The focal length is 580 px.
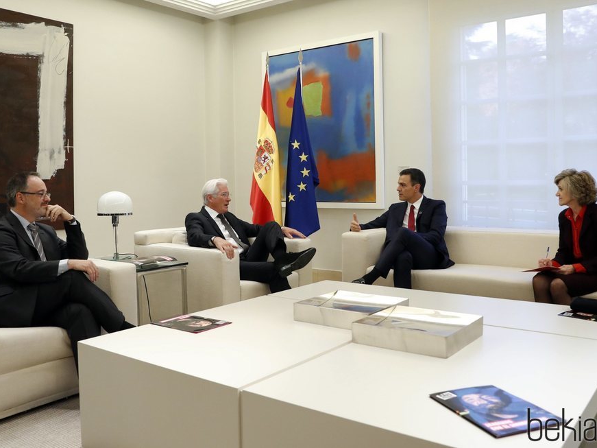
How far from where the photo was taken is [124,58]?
6.01 meters

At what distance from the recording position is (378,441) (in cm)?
138

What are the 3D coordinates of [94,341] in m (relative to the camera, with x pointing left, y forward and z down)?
(0.77, 2.19, 0.44)

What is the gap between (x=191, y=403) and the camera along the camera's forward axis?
5.79ft

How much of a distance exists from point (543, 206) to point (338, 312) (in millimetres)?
3253

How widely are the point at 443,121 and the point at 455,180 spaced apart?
578 mm

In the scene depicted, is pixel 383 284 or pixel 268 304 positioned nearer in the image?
pixel 268 304

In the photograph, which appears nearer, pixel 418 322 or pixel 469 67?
pixel 418 322

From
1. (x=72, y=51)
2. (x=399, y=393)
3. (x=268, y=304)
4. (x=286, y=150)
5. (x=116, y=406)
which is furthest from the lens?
(x=286, y=150)

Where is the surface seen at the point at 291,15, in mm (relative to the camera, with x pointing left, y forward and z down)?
(77, 6499, -2353)

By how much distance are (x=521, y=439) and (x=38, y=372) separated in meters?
2.38

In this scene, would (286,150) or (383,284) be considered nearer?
(383,284)

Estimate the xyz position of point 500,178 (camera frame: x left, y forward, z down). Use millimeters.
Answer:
(-1819, 5154, -408)

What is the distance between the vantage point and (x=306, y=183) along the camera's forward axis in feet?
18.8

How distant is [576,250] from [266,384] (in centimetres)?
294

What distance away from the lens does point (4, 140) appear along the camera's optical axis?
496cm

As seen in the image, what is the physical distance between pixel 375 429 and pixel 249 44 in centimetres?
612

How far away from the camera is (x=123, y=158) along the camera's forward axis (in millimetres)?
6008

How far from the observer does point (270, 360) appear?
6.37ft

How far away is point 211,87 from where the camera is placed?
268 inches

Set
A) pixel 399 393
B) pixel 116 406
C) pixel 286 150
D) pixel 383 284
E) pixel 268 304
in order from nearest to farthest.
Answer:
pixel 399 393
pixel 116 406
pixel 268 304
pixel 383 284
pixel 286 150

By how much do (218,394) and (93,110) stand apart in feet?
15.4

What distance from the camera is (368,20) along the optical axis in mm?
5943
